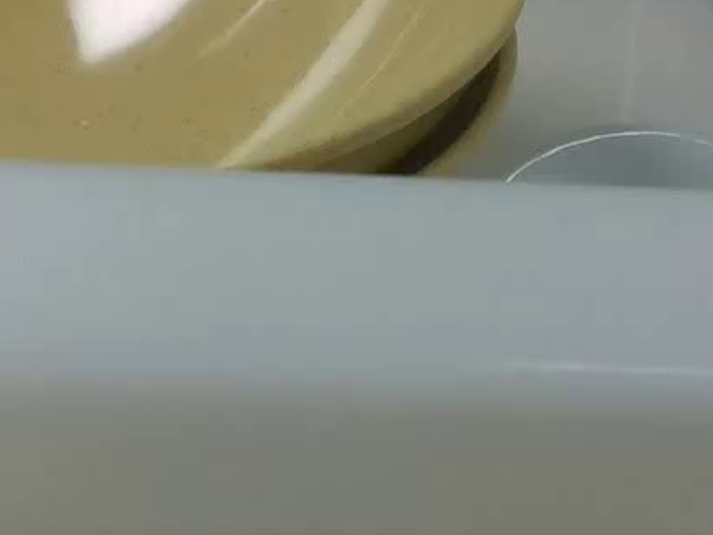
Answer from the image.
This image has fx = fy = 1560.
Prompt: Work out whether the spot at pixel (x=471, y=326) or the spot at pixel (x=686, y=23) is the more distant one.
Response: The spot at pixel (x=686, y=23).

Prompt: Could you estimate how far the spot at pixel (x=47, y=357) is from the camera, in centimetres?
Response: 13.7 cm.

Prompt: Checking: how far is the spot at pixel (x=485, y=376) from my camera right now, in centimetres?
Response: 14.0 cm.

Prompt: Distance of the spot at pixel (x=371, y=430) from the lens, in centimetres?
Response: 14.3 cm.

